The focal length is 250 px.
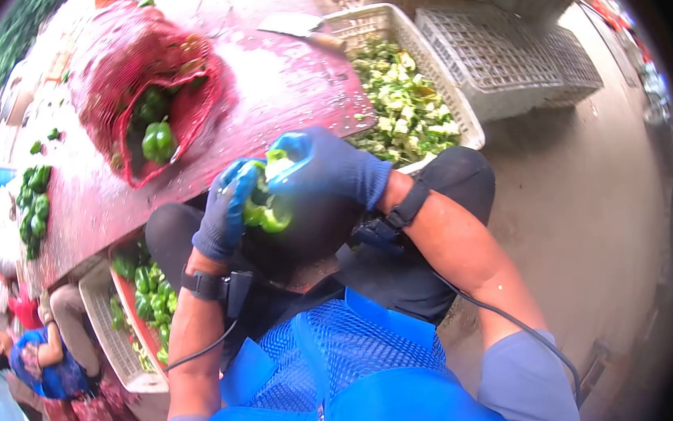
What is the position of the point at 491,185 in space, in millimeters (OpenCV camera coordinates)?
(229, -39, 309)

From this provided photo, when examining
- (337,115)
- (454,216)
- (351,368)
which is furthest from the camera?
(337,115)

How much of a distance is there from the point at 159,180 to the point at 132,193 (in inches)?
4.28

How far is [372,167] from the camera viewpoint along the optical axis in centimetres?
28.0

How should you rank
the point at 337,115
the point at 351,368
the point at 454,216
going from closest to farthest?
the point at 351,368
the point at 454,216
the point at 337,115

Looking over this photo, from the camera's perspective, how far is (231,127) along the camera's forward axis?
0.461m

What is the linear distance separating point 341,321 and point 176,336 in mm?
231

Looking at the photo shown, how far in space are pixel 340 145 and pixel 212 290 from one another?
0.823 ft

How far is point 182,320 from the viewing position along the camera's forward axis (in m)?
0.261

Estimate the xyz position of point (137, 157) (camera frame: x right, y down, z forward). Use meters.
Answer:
(-0.489, -0.144, 0.456)

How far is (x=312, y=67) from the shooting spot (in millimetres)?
457

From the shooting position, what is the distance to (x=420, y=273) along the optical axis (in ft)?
1.098

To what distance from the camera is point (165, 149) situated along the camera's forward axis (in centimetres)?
41.7

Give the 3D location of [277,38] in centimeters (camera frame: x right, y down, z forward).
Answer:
(-12.8, -41.2, 46.6)

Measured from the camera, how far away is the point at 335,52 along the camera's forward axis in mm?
445

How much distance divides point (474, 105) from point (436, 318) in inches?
22.51

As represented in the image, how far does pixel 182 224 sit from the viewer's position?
0.350m

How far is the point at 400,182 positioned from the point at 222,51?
55.5 cm

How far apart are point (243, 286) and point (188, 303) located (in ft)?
0.274

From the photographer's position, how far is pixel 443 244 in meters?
0.272

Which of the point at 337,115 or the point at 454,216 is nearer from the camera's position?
the point at 454,216

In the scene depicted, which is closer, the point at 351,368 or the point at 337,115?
the point at 351,368
